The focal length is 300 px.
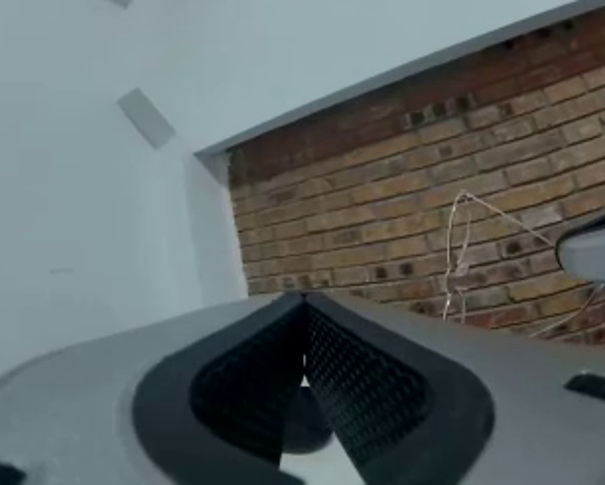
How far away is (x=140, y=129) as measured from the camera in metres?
0.95

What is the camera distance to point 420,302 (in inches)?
32.88

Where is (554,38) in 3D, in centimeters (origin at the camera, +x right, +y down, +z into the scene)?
(69.6, -48.9, 52.4)

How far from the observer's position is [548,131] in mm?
596

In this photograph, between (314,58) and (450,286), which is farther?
(450,286)

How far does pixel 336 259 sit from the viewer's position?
3.093ft

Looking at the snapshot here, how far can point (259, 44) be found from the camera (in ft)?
2.63

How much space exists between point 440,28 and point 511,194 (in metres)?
0.46

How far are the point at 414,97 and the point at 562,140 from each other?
419 millimetres

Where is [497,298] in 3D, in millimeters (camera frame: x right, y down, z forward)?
(505, 172, 732)

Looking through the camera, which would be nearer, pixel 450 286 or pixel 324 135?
pixel 450 286

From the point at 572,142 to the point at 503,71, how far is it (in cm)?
26.2

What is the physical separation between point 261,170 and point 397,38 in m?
0.64

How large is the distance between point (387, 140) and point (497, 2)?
0.48 metres

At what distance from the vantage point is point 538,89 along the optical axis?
1.915 ft

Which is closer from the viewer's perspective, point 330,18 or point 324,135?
point 330,18

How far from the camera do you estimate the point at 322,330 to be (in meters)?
0.10

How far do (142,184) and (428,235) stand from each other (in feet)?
3.10

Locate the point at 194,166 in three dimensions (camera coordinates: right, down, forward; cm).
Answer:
(-39.0, -25.7, 100.0)

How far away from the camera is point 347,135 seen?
2.834ft

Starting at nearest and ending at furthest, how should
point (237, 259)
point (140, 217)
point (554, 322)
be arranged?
point (554, 322) < point (140, 217) < point (237, 259)

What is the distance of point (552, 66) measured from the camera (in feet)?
1.80

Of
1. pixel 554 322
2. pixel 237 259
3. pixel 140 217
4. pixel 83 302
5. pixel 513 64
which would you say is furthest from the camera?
pixel 237 259
